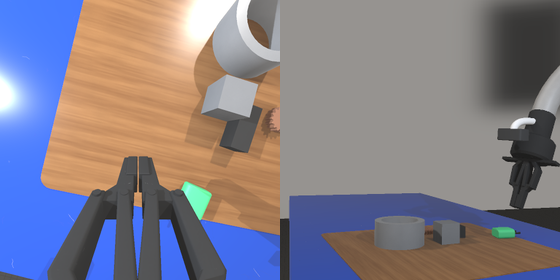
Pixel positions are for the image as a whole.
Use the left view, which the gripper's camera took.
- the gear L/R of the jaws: right
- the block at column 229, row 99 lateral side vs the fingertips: right
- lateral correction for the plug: right
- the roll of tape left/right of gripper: right
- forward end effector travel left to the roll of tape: 8.9 centimetres
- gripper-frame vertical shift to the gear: up by 1.6 centimetres
